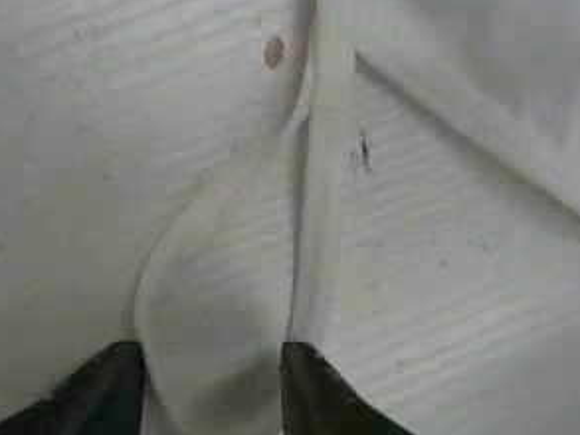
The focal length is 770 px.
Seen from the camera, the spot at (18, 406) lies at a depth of 144 millimeters.
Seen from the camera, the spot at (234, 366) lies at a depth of 156 millimeters.
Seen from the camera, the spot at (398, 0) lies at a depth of 162 millimeters.
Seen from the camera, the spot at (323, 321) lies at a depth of 161 millimeters.
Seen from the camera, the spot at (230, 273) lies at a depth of 155 millimeters.
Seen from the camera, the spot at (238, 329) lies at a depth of 156 millimeters.
